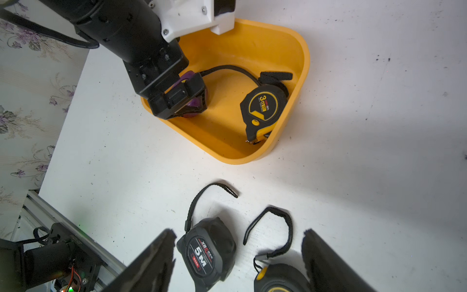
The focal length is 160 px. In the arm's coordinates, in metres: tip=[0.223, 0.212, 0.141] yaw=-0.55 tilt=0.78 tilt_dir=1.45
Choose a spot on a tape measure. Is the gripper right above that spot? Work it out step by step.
Tape measure: at (206, 246)
Where the gripper would land: (274, 210)
Gap right in the image ~ -0.077 m
Gap up in the image ~ -0.039 m
Image right, in the arm's axes = (cos(yaw), sin(yaw)) = (cos(-0.55), sin(-0.55)) = (0.853, -0.523)
Image up, in the arm's axes = (-sin(yaw), cos(yaw)) = (0.523, 0.853)
Move = gap right * image right + gap up * image up = -0.077 * (0.853, -0.523) + (-0.039) * (0.523, 0.853) = (-0.086, 0.007) m
New position = tip + move = (0.223, 0.212) + (-0.086, 0.007) = (0.137, 0.219) m
Length of the move = sqrt((-0.086)**2 + 0.007**2) = 0.086 m
Lined up (within 0.02 m)? 0.086 >= 0.02, so no
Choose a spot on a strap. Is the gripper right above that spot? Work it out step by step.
Strap: at (222, 186)
Where the gripper would land: (274, 210)
Gap right in the image ~ -0.073 m
Gap up in the image ~ 0.029 m
Image right, in the arm's axes = (cos(yaw), sin(yaw)) = (cos(-0.55), sin(-0.55)) = (0.853, -0.523)
Image up, in the arm's axes = (-sin(yaw), cos(yaw)) = (0.523, 0.853)
Move = gap right * image right + gap up * image up = -0.073 * (0.853, -0.523) + 0.029 * (0.523, 0.853) = (-0.047, 0.063) m
New position = tip + move = (0.223, 0.212) + (-0.047, 0.063) = (0.176, 0.275) m
Length of the move = sqrt((-0.047)**2 + 0.063**2) = 0.079 m
Lined up (within 0.02 m)? 0.079 >= 0.02, so no
